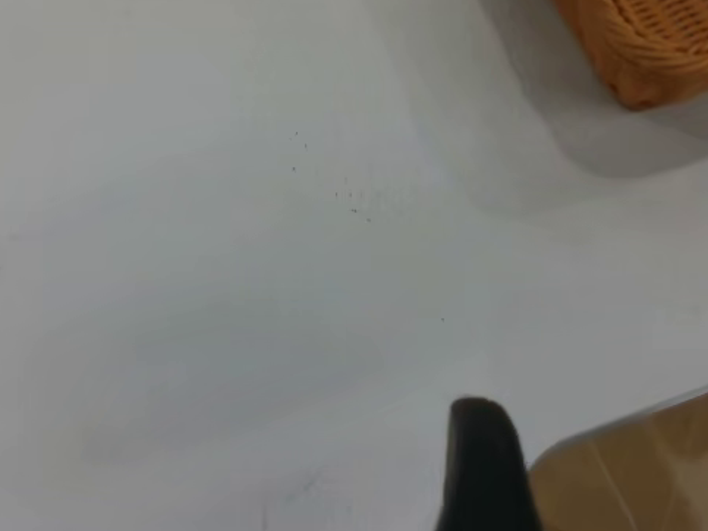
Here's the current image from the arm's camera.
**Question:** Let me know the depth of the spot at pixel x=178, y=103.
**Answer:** 0.498 m.

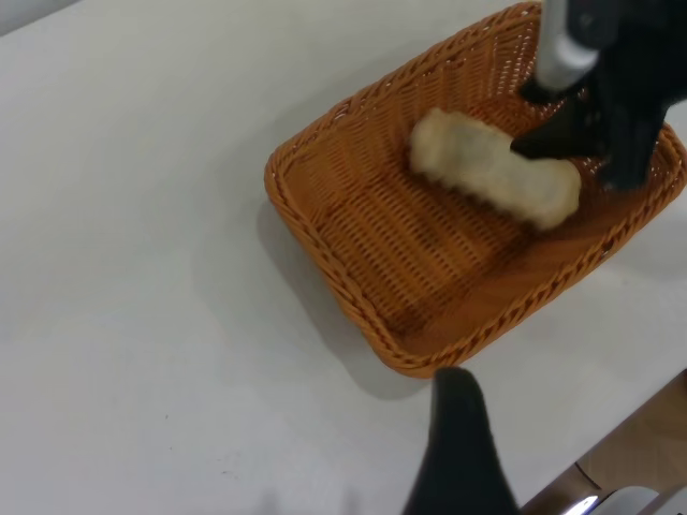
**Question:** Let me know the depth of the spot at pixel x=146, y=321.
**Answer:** 0.489 m.

